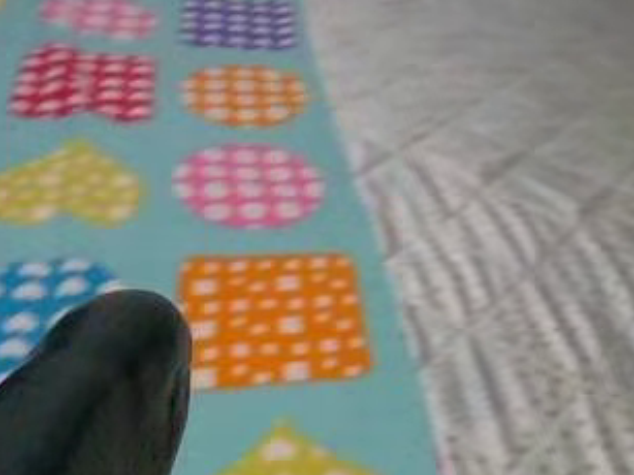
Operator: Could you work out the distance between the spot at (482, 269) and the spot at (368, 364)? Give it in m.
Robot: 0.149 m.
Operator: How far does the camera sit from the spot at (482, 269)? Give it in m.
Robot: 0.658 m.
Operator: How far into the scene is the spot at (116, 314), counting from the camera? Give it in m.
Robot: 0.092 m.
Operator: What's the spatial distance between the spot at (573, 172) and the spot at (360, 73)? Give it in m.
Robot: 0.262 m.
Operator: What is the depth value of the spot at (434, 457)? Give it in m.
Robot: 0.499 m.
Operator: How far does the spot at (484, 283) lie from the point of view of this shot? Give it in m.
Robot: 0.643 m.
